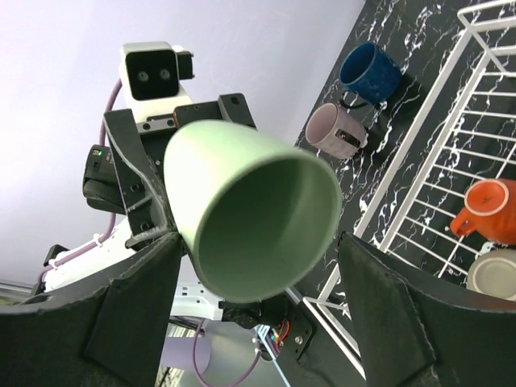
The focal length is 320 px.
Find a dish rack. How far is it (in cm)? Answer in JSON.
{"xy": [473, 148], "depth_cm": 43.2}
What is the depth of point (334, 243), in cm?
58.9
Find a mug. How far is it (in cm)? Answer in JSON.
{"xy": [369, 72], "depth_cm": 55.6}
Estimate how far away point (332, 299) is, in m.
0.547
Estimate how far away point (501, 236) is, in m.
0.308
